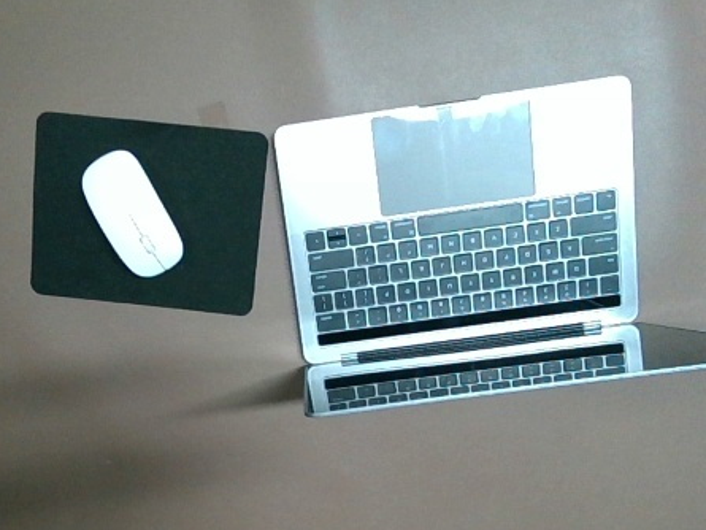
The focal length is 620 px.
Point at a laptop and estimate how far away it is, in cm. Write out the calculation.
Location: (460, 234)
Edges: (292, 268), (633, 224)
Size in the image = √((633 − 292)² + (268 − 224)²) = 344 px
Physical size ≈ 30.0 cm
Distance from the camera = focal length × physical size ÷ size in the image = 620 × 30.0 ÷ 344 = 54.1 cm
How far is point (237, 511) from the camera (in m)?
0.60
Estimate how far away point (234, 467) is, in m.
0.59
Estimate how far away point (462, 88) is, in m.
0.52
